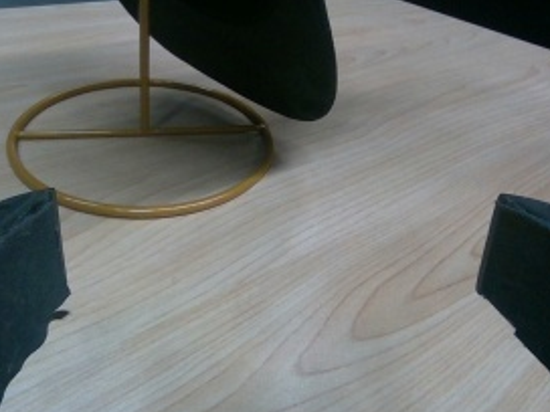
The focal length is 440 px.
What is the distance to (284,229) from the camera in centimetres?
22.0

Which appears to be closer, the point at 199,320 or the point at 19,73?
the point at 199,320

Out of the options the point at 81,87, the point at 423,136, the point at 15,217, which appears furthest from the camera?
the point at 423,136

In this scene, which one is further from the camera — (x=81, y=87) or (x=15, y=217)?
(x=81, y=87)

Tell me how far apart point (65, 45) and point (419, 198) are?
32.4 centimetres

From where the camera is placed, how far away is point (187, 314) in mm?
171

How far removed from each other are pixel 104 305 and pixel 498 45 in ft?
1.820

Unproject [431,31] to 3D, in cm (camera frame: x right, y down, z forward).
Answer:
(19.2, -21.7, 55.8)

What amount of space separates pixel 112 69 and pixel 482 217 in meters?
0.287

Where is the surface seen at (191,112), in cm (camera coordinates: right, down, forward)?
(-5.9, -6.6, 30.2)

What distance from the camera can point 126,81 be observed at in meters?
0.319

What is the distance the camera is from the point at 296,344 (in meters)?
0.169

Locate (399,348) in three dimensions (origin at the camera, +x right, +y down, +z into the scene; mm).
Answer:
(47, 55, 176)

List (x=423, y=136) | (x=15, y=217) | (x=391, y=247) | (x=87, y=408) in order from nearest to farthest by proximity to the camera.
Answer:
(x=15, y=217) < (x=87, y=408) < (x=391, y=247) < (x=423, y=136)

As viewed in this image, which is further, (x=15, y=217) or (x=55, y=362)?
(x=55, y=362)

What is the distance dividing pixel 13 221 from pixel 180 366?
0.099m

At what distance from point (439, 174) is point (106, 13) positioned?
15.16 inches

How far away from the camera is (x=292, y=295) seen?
18.8 centimetres

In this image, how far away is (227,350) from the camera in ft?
0.531

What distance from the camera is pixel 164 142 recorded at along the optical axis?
26.6 cm

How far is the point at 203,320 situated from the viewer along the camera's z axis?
0.170 metres

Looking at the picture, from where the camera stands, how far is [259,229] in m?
0.218

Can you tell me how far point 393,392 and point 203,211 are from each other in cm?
11.8
